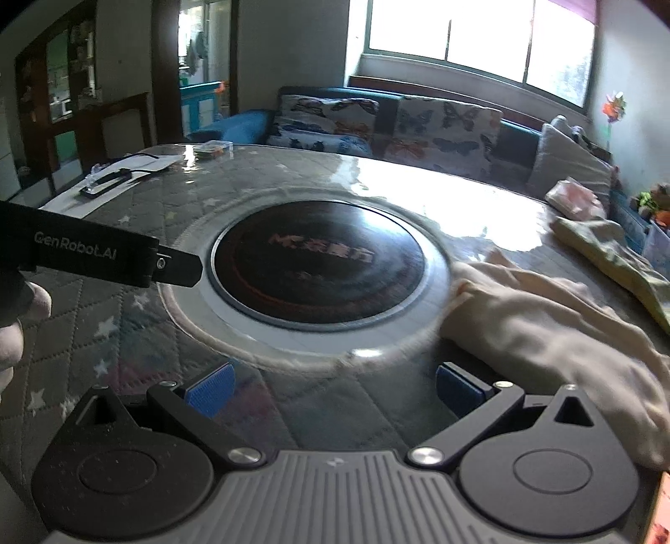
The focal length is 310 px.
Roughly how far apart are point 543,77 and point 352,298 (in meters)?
2.935

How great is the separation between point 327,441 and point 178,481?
0.141 m

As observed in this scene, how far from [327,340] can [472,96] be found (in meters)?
2.561

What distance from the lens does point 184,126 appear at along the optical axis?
8.458ft

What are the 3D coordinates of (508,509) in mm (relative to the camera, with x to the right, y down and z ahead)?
(29, 37, 36)

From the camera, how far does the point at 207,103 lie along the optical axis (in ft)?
9.356

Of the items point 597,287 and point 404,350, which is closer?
point 404,350

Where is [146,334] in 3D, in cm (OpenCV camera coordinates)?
(-15.4, 3.6, 21.6)

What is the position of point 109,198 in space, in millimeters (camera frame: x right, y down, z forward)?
(-390, -158, 411)

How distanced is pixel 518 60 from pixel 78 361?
306.5cm

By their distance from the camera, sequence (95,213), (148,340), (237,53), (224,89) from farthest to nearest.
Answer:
(224,89) > (237,53) > (95,213) > (148,340)

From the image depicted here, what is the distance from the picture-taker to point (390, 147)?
1623mm

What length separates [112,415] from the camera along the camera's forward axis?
0.065 meters

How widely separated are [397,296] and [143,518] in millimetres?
265

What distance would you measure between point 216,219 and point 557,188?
0.653 m

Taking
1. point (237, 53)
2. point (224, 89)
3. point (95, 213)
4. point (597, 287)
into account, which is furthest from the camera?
point (224, 89)

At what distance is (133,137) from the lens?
2.149 metres

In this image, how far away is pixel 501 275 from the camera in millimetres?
280

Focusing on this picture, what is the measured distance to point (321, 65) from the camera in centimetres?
162.9

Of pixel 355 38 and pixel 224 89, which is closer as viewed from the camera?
pixel 355 38

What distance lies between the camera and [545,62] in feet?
5.391

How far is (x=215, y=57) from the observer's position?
3062 mm
